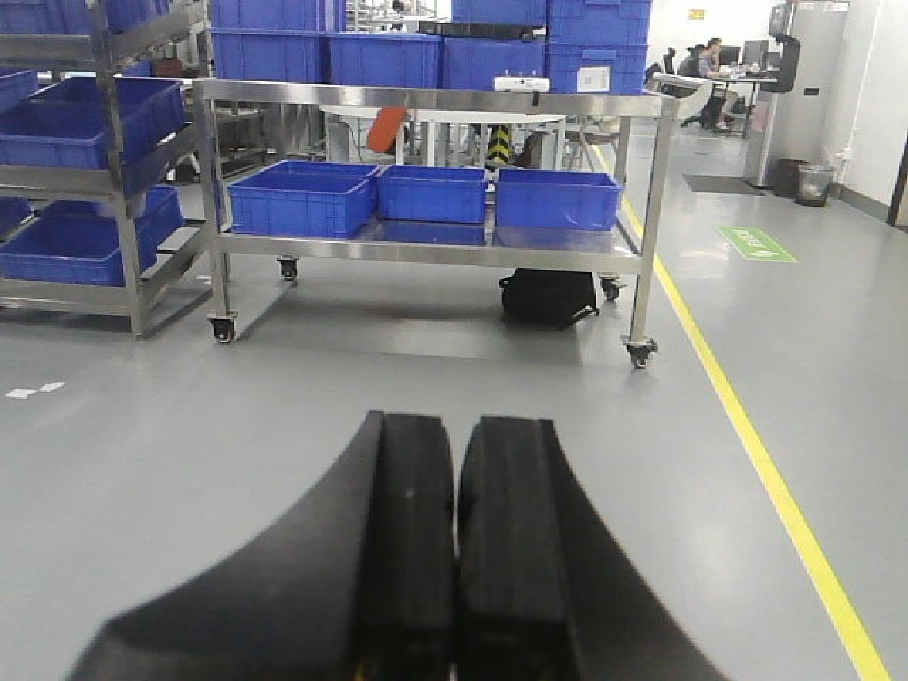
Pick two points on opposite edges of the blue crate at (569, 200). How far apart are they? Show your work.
Actual span ≈ 44.1 cm
Edge pixels: (497, 197), (617, 203)
Span in the image = √((617 − 497)² + (203 − 197)²) = 120 px
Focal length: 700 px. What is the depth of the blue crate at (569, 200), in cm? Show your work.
Depth = focal length × actual span / span in the image = 700 × 44.1 / 120 = 257.2 cm
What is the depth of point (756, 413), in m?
2.122
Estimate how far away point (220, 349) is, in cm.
237.6
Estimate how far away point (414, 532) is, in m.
0.085
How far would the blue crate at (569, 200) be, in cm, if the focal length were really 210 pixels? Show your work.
Depth = focal length × actual span / span in the image = 210 × 44.1 / 120 = 77.2 cm
